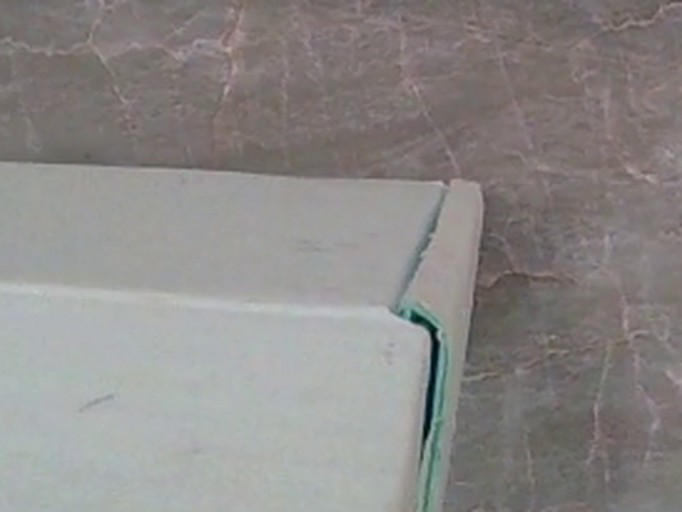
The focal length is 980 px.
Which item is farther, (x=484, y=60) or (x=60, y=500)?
(x=484, y=60)

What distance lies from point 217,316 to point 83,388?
0.015 meters

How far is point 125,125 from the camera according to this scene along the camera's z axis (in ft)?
0.722

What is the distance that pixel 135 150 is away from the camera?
0.220 m

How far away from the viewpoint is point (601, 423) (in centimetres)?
20.3

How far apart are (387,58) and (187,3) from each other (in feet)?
0.153

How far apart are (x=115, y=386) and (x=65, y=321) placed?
11 millimetres

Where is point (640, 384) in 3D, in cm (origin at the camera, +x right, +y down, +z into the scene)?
(6.3, 2.7, 20.2)

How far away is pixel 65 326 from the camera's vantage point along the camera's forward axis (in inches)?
3.97

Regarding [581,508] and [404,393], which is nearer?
[404,393]

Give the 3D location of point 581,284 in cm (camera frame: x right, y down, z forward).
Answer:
(5.1, 0.6, 20.4)

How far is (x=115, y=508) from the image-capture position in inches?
3.40

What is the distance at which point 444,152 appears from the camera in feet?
0.684

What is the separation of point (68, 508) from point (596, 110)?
0.150m

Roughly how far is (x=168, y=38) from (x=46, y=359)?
0.134 metres

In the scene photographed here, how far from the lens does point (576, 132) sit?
20.4 cm

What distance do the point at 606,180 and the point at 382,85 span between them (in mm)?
52

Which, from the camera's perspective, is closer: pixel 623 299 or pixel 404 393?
pixel 404 393

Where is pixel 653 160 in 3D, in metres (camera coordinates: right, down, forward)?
(0.066, -0.020, 0.202)

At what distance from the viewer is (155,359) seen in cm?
9.6

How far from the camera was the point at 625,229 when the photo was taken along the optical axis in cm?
20.2
